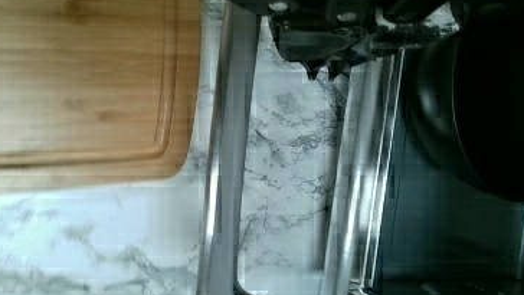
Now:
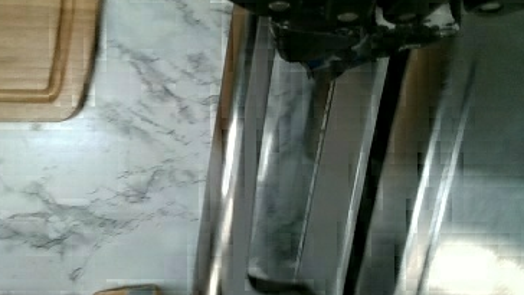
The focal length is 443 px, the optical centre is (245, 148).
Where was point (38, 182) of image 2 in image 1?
[134, 245]
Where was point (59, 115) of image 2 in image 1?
[163, 172]
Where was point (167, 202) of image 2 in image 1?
[263, 251]
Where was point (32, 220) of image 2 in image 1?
[128, 289]
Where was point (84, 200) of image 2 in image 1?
[182, 260]
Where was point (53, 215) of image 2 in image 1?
[151, 280]
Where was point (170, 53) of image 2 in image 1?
[261, 96]
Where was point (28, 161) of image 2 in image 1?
[122, 224]
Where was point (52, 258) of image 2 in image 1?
out of view
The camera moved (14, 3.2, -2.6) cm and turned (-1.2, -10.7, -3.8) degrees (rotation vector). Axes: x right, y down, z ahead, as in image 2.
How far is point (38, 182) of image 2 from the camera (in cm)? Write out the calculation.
Same point in image 1: (134, 245)
Lens distortion: small
Without the rotation = (134, 245) rotated by (1.2, 10.7, 3.8) degrees = (214, 228)
Parallax in x = 214 - 38 = 176 px
Pixels from centre = 214 - 245 = -31 px
Depth = (focal length · move right - pixels from centre · move ahead) / parallax = (443 · 14 - (-31) · (-2.6)) / 176 = (6202 - 80.6) / 176 = 6121.4 / 176 = 34.8 cm
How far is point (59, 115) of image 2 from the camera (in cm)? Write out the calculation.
Same point in image 1: (163, 172)
Lens distortion: small
Without the rotation = (163, 172) rotated by (1.2, 10.7, 3.8) degrees = (246, 160)
Parallax in x = 246 - 59 = 187 px
Pixels from centre = 246 - 245 = 1 px
Depth = (focal length · move right - pixels from centre · move ahead) / parallax = (443 · 14 - 1 · (-2.6)) / 187 = (6202 - (-2.6)) / 187 = 6204.6 / 187 = 33.2 cm
